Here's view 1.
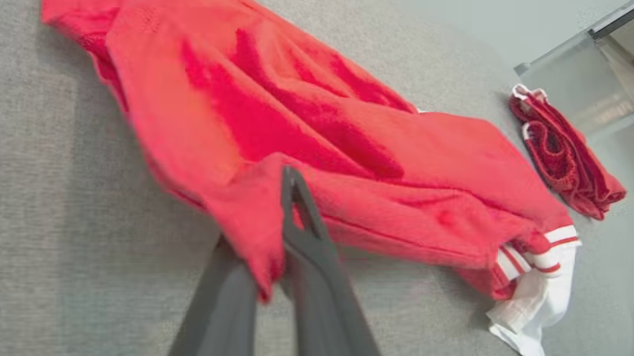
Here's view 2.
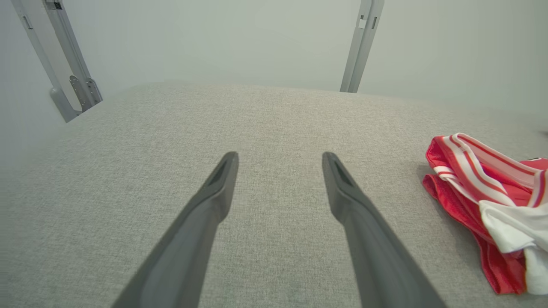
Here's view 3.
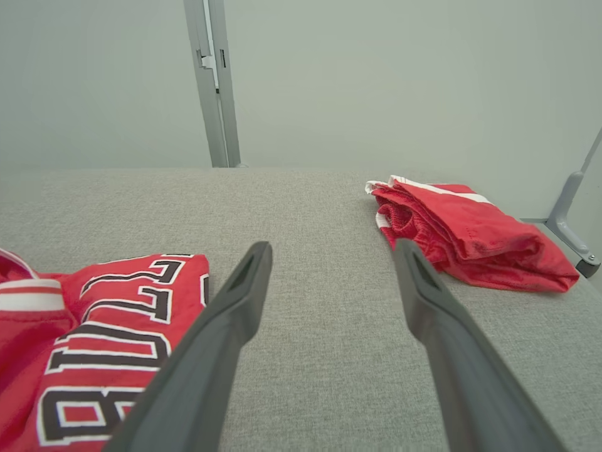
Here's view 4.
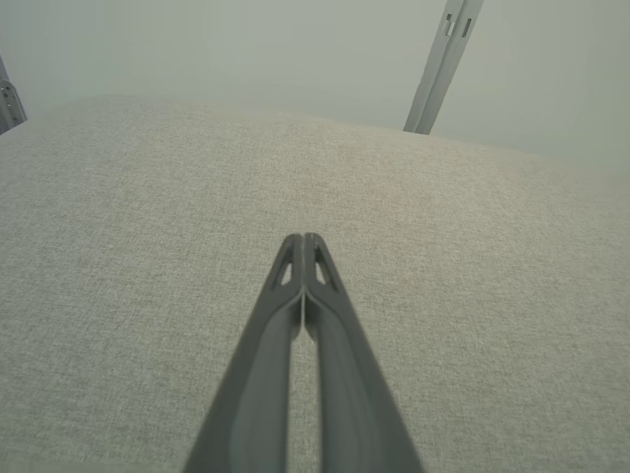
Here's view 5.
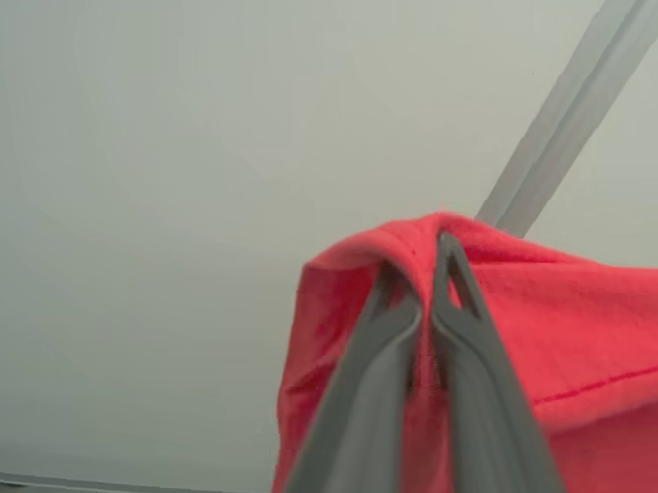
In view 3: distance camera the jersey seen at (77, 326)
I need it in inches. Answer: Roughly 7.1 in.
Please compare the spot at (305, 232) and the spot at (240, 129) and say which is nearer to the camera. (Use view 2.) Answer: Should be the spot at (305, 232).
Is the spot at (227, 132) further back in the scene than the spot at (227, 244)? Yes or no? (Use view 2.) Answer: yes
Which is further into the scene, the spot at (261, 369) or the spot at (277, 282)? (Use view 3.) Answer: The spot at (277, 282) is farther.
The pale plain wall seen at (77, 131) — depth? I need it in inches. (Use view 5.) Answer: Around 14.2 in.
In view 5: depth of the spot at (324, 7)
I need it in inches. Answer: I'd estimate 13.0 in.
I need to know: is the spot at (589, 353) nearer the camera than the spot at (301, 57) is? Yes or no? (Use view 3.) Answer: yes
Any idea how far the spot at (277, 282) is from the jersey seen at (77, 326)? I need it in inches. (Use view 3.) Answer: Close to 5.3 in.
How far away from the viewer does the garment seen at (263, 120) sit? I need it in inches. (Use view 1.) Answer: It's 8.0 in away.
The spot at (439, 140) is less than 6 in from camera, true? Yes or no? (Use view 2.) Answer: no
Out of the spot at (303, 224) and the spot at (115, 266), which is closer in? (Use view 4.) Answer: The spot at (115, 266), I think.
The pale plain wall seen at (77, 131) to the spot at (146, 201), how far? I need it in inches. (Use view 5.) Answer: Just about 2.8 in.
